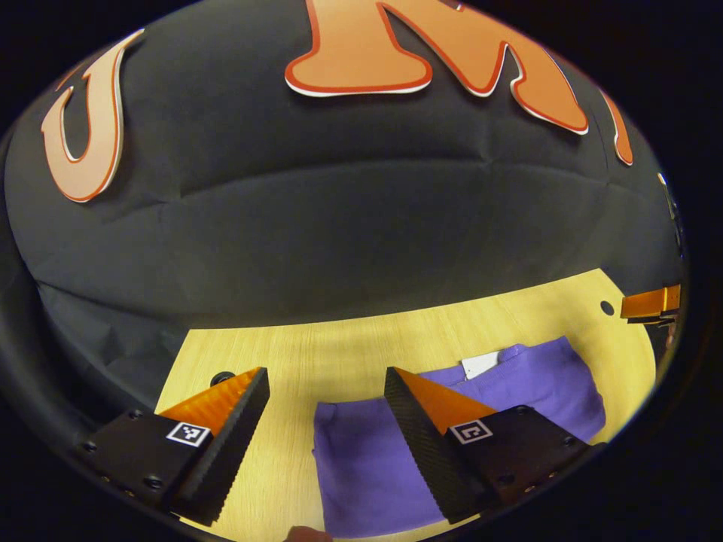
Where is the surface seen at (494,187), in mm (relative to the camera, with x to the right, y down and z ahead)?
(165, -113, 245)

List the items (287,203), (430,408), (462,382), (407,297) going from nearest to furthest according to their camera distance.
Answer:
(430,408) → (287,203) → (462,382) → (407,297)

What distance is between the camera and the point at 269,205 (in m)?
0.232

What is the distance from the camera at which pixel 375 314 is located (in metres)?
0.426

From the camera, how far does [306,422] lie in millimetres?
276

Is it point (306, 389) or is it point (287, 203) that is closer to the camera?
point (287, 203)

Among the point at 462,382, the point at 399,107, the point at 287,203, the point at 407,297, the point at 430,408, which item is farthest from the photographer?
the point at 407,297

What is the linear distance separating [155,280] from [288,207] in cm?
27.0

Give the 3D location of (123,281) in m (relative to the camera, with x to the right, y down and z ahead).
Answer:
(-0.418, 0.018, 0.269)

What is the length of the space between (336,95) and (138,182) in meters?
0.241

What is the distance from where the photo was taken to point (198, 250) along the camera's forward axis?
0.840 ft

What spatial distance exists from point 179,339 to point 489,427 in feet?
1.928

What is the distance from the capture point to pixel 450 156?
0.212 m

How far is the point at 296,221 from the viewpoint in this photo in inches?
9.93

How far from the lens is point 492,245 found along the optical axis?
32.2 cm

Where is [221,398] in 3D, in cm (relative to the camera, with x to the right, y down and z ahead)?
(-6.6, 7.2, 8.8)

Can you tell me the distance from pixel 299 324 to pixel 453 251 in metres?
0.300

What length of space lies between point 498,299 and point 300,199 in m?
0.436

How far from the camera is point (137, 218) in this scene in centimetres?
20.2

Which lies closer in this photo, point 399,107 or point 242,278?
point 399,107

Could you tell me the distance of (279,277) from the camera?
1.021 feet

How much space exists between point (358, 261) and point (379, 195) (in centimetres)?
10.7
